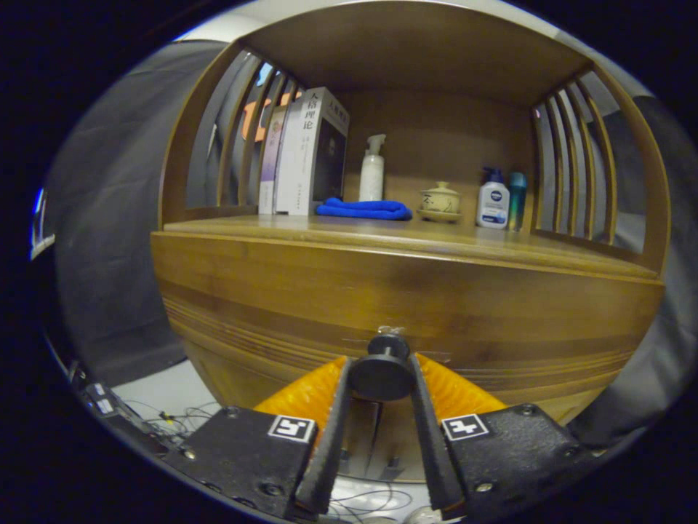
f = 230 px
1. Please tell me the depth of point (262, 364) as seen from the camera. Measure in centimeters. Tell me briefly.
The depth of point (262, 364) is 18.1 centimeters.
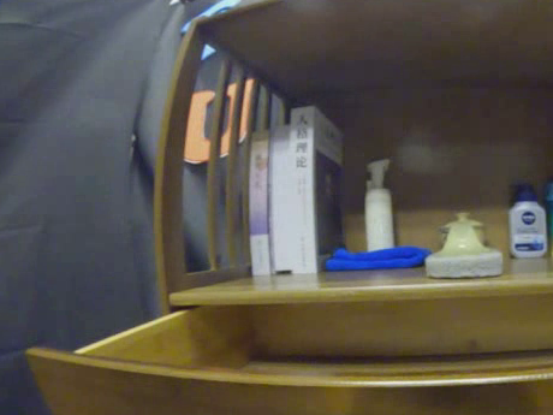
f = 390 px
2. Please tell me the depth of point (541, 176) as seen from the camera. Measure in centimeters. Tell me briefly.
The depth of point (541, 176) is 54.0 centimeters.
